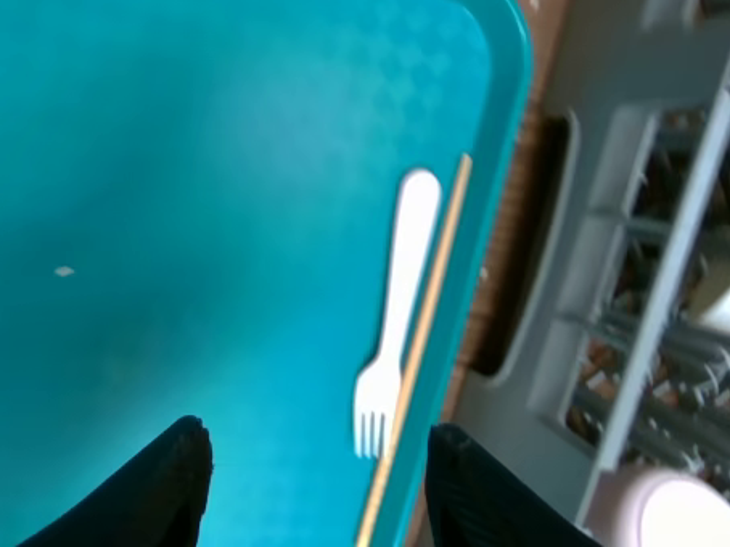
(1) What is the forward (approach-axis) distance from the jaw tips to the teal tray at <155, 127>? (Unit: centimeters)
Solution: About 17.9 centimetres.
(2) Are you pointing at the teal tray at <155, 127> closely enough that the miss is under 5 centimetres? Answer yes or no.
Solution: no
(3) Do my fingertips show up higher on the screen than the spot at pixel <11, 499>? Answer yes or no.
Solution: Yes.
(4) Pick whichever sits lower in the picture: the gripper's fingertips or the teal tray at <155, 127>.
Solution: The gripper's fingertips.
